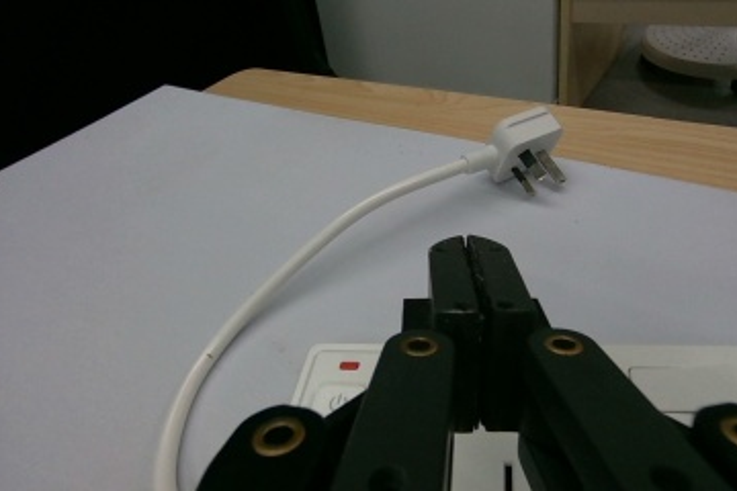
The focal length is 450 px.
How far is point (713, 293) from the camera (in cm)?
17.5
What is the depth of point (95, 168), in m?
0.355
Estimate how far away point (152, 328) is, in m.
0.213
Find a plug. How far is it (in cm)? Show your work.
Position in the image: (516, 154)
Edges: (502, 180), (557, 126)
Size in pixels = √((557 - 502)² + (180 - 126)²) = 77 px
Physical size ≈ 3.9 cm
Distance from the camera = focal length · physical size / size in pixels = 450 · 3.9 / 77 = 22.8 cm
